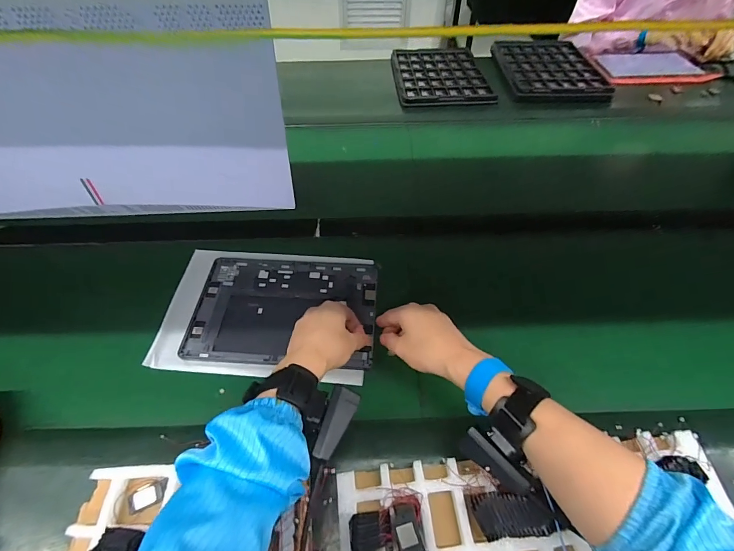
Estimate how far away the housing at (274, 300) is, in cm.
52.6
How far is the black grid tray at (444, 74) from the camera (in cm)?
96.6
